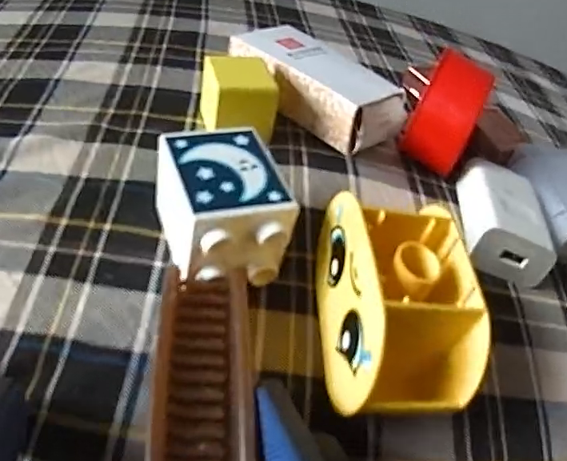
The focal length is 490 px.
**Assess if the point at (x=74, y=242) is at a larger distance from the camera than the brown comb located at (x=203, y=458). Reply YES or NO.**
YES

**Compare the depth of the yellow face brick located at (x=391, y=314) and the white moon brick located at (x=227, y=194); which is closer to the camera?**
the yellow face brick

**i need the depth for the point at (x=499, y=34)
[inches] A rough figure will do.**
about 16 in

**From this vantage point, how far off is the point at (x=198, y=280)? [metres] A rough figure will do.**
about 0.14 m

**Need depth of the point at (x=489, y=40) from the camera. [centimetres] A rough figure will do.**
about 42 cm

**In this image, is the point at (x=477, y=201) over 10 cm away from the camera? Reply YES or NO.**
YES

